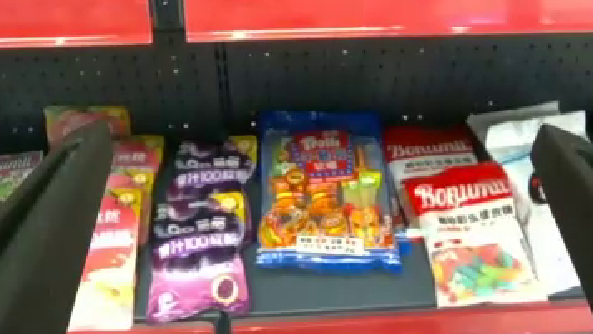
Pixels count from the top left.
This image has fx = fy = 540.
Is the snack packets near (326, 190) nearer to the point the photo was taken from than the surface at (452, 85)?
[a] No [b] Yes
[b]
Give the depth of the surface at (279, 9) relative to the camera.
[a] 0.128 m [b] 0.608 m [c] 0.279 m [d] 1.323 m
[c]
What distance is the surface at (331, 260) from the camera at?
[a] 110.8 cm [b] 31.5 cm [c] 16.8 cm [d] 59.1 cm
[d]
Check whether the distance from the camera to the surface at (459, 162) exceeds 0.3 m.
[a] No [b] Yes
[b]
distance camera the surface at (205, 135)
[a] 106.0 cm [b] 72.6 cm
[b]
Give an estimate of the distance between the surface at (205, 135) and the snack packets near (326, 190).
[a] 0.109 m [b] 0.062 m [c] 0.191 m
[c]
